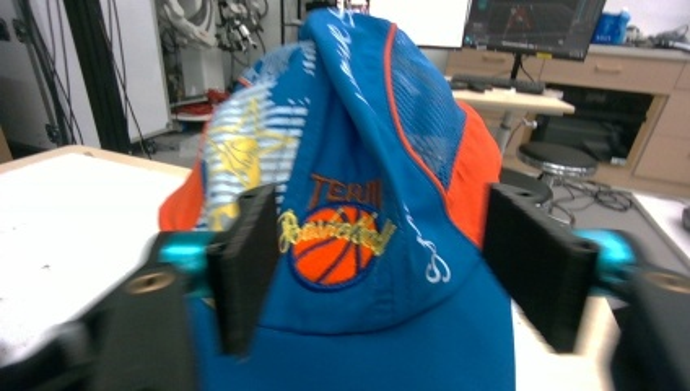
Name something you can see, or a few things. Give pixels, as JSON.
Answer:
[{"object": "cap", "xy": [365, 220]}, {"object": "basketball badge", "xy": [337, 237]}]

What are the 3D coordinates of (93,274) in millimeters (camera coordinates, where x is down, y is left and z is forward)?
(85, 269, 375)

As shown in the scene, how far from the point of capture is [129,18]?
2.072m

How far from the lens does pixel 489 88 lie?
5.290ft

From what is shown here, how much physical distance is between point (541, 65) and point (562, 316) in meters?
2.565

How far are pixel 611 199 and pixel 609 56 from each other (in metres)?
0.852

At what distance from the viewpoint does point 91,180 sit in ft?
1.878

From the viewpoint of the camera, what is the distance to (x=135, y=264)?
395mm

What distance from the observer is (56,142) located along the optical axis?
1881 mm

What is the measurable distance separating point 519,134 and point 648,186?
957 millimetres

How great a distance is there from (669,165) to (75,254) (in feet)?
9.596

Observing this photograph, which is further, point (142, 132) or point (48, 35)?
point (142, 132)

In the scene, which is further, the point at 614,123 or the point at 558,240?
the point at 614,123

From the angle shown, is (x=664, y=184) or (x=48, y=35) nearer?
(x=48, y=35)

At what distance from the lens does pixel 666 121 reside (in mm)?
2096

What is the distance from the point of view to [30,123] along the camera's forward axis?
74.09 inches

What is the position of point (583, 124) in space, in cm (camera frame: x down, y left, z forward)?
(-45.5, -154.8, 228.2)

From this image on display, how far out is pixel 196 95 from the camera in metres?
2.921
